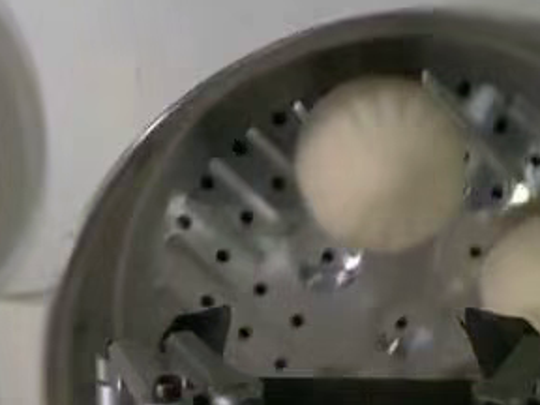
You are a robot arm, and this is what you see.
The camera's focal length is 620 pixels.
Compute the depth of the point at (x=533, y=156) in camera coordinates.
11.1 inches.
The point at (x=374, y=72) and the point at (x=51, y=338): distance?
6.8 inches.
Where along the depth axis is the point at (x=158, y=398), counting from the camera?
6.1 inches.
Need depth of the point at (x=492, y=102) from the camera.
10.9 inches.
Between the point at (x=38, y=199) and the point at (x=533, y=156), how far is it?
13.4 inches.
